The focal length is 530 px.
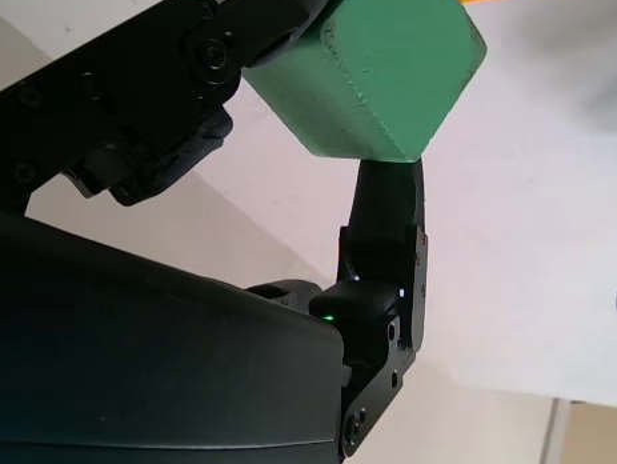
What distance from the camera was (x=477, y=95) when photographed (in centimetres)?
36.9

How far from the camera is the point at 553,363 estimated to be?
65.8 centimetres

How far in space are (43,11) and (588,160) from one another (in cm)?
54.8

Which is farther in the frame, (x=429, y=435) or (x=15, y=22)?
(x=429, y=435)

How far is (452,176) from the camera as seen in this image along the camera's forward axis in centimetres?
45.0

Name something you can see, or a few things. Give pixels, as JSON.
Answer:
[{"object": "green block", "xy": [373, 51]}]

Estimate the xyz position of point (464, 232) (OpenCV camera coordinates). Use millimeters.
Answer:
(150, 0, 509)

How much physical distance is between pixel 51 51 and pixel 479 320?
23.92 inches

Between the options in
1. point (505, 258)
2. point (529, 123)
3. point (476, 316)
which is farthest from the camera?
point (476, 316)

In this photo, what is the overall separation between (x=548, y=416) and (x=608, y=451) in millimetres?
1181

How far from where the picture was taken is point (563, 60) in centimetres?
31.7

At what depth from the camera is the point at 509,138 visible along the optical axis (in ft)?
1.274

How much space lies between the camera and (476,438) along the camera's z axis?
78.6 centimetres

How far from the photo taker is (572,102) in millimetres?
339

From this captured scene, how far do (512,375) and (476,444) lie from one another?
0.411 feet

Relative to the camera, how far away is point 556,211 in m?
0.431

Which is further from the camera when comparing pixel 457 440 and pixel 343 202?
pixel 457 440

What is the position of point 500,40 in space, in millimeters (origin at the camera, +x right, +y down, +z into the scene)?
(121, -121, 324)
